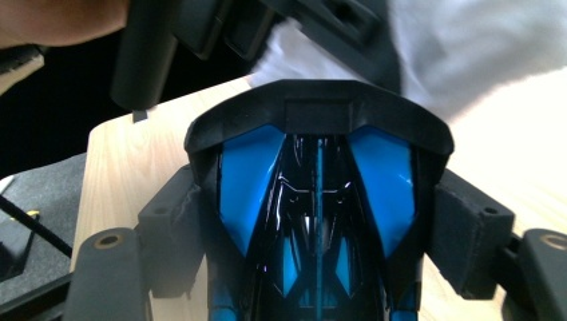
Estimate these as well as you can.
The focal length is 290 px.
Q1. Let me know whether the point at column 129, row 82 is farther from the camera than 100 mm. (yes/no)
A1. yes

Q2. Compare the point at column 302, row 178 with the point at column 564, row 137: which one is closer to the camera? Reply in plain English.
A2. The point at column 302, row 178 is closer.

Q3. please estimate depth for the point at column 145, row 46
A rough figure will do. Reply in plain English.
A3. Looks like 135 mm.

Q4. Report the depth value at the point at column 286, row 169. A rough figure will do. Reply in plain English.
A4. Depth: 76 mm.

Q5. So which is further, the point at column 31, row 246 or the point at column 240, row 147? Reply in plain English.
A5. The point at column 31, row 246 lies farther out.

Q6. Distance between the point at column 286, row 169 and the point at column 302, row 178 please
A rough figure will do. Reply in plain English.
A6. Roughly 5 mm in a straight line.

